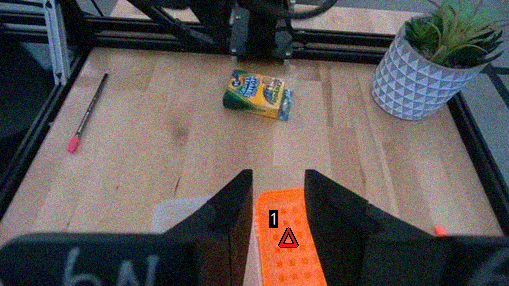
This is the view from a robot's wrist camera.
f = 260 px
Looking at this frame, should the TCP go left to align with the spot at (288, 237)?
no
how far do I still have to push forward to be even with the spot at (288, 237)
Around 184 mm to go.
